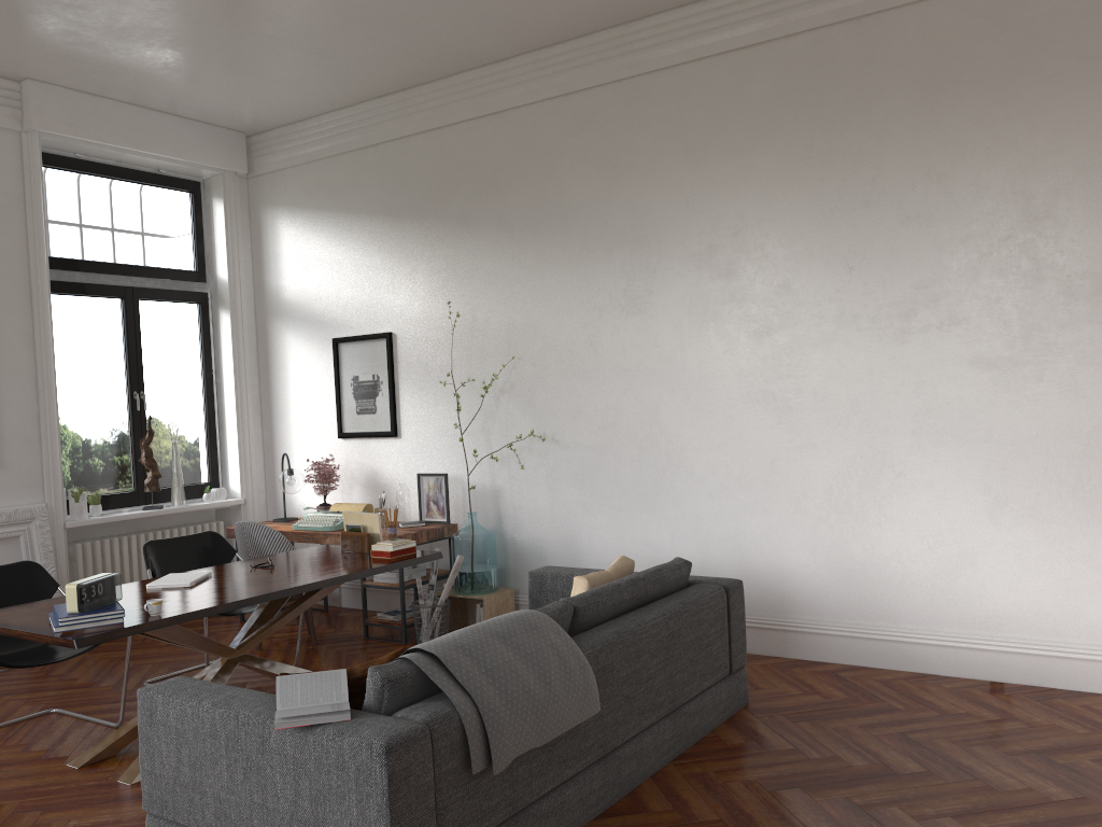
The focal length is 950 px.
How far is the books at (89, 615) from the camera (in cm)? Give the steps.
Edges: (54, 614), (124, 611)
Actual size ≈ 30.0 cm
Size in pixels = √((124 - 54)² + (614 - 611)²) = 70 px
Depth = focal length × actual size / size in pixels = 950 × 30.0 / 70 = 407.1 cm
